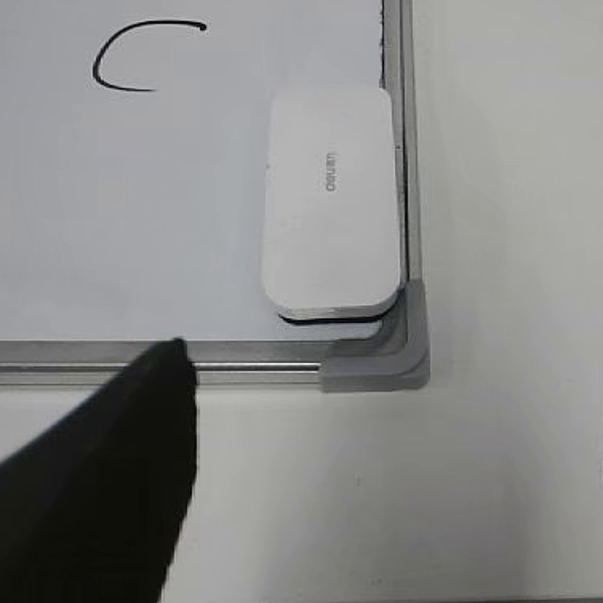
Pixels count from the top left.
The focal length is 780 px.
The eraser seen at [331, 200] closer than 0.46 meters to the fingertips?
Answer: yes
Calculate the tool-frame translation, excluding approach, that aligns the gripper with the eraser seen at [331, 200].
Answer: 0.026 meters to the left, 0.059 meters down
